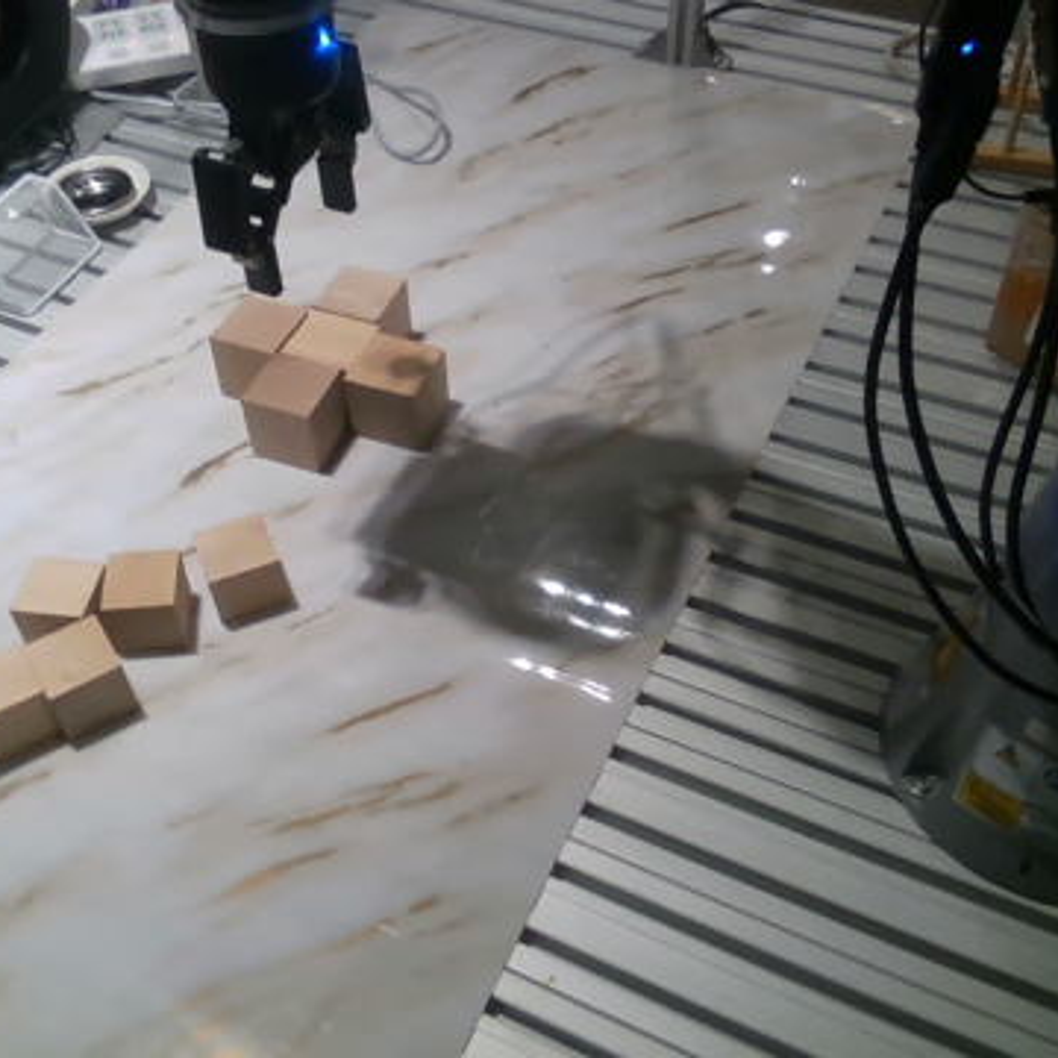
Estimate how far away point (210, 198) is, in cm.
74.3
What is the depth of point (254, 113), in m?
0.732
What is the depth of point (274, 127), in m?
0.752
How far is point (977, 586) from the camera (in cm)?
72.5
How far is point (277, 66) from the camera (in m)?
0.713
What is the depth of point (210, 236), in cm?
76.1
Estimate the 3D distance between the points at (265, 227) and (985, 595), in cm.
44.5
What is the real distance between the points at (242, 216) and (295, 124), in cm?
6.7
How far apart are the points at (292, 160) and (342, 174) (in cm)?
8.2
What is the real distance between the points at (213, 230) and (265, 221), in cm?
3.1
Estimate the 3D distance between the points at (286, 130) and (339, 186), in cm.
9.6
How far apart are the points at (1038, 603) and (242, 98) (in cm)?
49.3
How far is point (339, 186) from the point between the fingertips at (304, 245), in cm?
4.6
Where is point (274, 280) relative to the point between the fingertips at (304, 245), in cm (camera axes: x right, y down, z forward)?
-1.2, 2.9, -3.9
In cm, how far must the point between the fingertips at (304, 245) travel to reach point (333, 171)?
5.1
